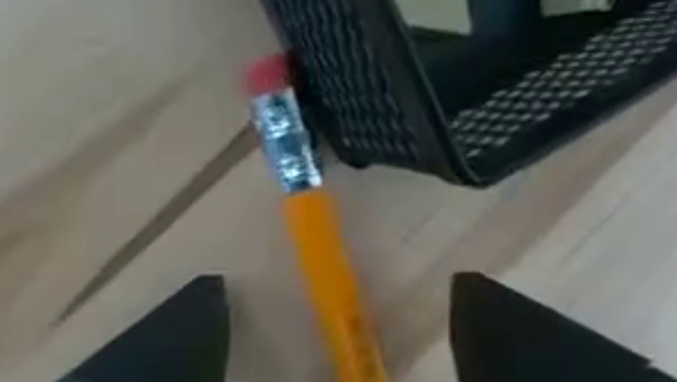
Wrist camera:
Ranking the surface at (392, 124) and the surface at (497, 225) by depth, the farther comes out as the surface at (497, 225).
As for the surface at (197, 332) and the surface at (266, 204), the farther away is the surface at (266, 204).
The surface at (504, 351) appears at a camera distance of 88mm.
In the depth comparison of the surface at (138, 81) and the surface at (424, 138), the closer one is the surface at (424, 138).
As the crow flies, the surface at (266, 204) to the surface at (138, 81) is 26mm.
